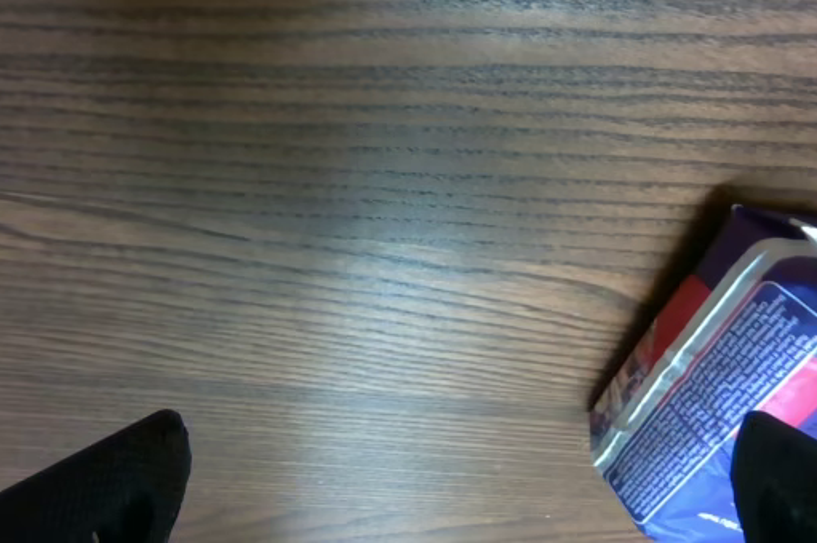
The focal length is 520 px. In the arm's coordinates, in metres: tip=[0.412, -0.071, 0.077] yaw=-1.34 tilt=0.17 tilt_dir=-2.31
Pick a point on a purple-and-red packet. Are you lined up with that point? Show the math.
Purple-and-red packet: pixel (806, 329)
Going straight down, the gripper lands at: (424, 216)
Offset right in the image: about 0.104 m
Offset up in the image: about -0.015 m
Image right, in the arm's axes = (cos(yaw), sin(yaw)) = (cos(-1.34), sin(-1.34)) = (0.229, -0.973)
Image up, in the arm's axes = (-sin(yaw), cos(yaw)) = (0.973, 0.229)
Move = offset right * image right + offset up * image up = 0.104 * (0.229, -0.973) + (-0.015) * (0.973, 0.229) = (0.009, -0.105) m
Goal = tip + move = (0.412, -0.071) + (0.009, -0.105) = (0.421, -0.176) m
Distance to move = sqrt(0.009^2 + (-0.105)^2) = 0.105 m
Lined up (within 0.02 m)? 0.105 >= 0.02, so no
